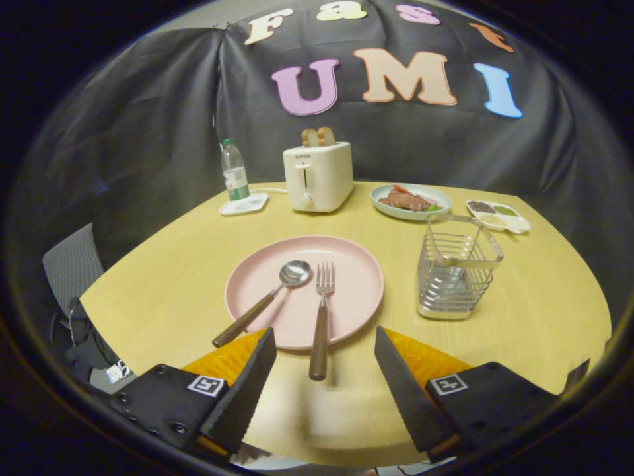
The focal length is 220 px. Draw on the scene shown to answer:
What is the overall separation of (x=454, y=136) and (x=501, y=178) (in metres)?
0.253

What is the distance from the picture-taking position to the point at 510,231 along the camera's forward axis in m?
0.340

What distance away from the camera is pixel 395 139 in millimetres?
649

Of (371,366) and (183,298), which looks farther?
(183,298)

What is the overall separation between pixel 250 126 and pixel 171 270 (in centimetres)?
74.0

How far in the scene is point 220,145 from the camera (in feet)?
2.854

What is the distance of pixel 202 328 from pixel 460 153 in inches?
34.70

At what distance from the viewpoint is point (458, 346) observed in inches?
6.57

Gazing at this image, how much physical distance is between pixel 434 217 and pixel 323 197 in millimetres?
274

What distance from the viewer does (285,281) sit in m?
0.286

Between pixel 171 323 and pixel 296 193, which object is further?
pixel 296 193

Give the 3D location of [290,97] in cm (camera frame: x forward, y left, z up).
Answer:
(65.9, 11.2, 62.1)

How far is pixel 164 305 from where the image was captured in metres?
0.268

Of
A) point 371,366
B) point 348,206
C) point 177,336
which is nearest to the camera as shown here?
point 371,366

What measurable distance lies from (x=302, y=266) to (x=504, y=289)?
1.017ft

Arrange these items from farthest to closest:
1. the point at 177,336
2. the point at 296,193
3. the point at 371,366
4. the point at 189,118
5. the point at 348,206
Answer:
the point at 189,118, the point at 348,206, the point at 296,193, the point at 177,336, the point at 371,366

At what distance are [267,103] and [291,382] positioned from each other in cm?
96.4

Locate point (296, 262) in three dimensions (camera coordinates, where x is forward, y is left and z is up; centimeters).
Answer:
(31.0, 3.0, -4.0)

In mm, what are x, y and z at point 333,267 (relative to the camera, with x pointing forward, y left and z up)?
(309, -24, -49)

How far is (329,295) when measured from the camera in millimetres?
265

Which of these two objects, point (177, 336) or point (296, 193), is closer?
point (177, 336)

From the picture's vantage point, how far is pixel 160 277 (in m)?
0.338

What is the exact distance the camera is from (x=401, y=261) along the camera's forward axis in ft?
1.034
